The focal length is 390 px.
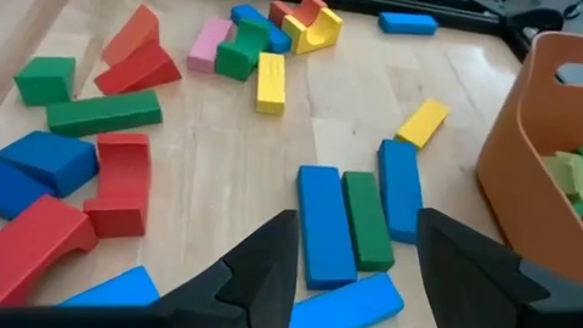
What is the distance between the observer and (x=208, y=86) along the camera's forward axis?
34.6 centimetres

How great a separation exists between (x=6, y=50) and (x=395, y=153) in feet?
1.07

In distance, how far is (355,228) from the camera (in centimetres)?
25.6

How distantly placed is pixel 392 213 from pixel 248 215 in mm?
99

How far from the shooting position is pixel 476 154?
1.140ft

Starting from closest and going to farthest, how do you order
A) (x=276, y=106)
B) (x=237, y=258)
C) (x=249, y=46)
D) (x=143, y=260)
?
(x=237, y=258)
(x=143, y=260)
(x=276, y=106)
(x=249, y=46)

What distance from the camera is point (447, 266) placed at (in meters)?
0.08

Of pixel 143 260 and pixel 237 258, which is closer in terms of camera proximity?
pixel 237 258

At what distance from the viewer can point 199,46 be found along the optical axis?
35.7 centimetres

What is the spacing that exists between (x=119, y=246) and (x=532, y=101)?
33.1 centimetres

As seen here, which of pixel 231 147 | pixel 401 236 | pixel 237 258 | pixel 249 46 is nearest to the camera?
pixel 237 258

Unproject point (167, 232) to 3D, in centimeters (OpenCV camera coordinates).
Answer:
(-7.6, 4.2, 24.8)

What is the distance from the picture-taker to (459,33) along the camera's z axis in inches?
19.93

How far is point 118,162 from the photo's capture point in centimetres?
25.7

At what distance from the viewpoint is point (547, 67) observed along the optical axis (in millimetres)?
294

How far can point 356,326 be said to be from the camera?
216 mm

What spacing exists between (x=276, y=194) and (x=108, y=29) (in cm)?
23.6

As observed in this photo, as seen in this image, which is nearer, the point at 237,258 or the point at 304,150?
the point at 237,258

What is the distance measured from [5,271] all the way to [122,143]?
92mm

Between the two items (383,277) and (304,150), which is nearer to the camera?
(383,277)

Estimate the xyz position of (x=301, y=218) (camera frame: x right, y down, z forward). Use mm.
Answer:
(7, 36, 261)

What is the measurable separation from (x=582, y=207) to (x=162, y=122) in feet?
1.08

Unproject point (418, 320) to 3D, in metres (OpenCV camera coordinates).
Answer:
(0.077, 0.095, 0.235)
